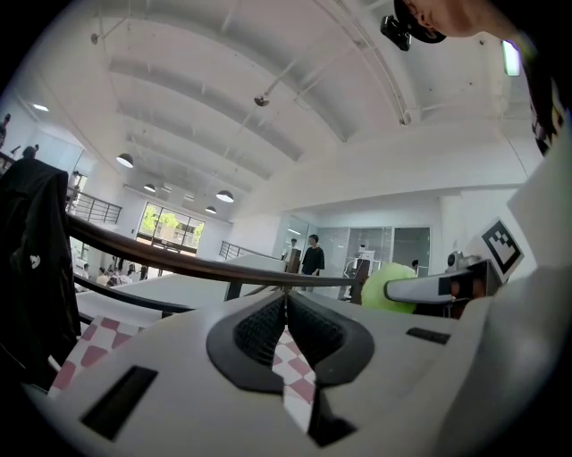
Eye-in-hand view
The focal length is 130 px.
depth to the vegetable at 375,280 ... 155 mm.
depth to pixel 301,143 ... 3064 mm.
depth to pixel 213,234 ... 5874 mm.
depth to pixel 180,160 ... 3776 mm.
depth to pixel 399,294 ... 112 mm.
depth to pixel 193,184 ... 5279 mm.
